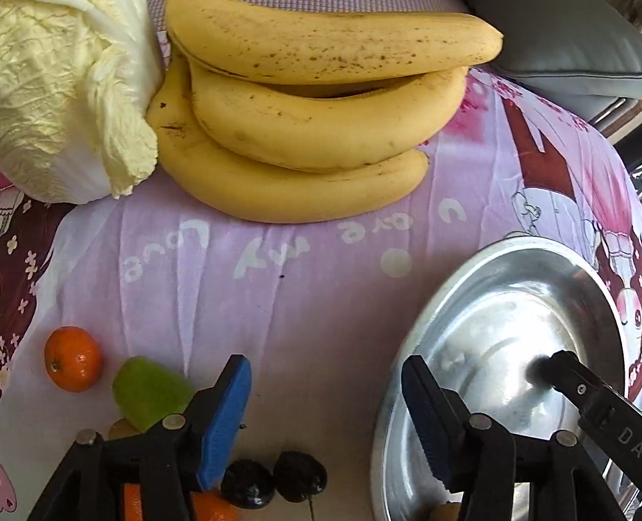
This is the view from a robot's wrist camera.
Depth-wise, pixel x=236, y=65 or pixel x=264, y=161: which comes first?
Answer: pixel x=236, y=65
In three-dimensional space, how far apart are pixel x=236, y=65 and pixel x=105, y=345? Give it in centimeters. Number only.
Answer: 15.6
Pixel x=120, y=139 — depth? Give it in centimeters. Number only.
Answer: 9.4
